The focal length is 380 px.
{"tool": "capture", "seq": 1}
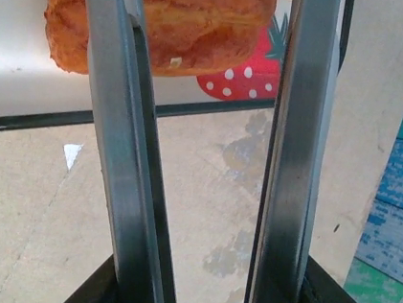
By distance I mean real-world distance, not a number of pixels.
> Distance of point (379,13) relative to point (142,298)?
approximately 333 millimetres
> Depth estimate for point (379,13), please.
approximately 321 millimetres
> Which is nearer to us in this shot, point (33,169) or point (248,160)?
point (33,169)
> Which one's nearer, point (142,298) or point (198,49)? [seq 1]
point (142,298)
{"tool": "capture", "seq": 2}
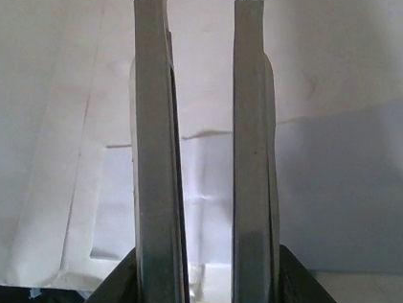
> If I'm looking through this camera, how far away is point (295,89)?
approximately 196 millimetres
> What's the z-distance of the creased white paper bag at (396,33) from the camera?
approximately 165 millimetres
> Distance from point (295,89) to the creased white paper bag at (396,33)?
approximately 53 millimetres
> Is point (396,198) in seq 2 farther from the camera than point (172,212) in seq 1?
no
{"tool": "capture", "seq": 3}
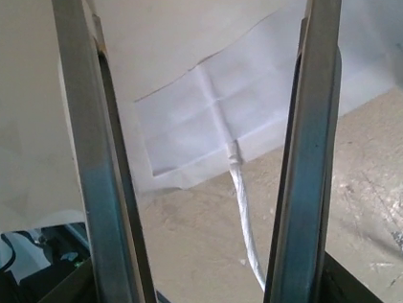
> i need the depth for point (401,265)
approximately 178 millimetres
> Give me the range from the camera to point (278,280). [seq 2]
approximately 78 millimetres
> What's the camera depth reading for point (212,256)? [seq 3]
approximately 273 millimetres
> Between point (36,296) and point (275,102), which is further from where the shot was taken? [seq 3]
point (36,296)
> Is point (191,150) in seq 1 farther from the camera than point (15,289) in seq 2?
no
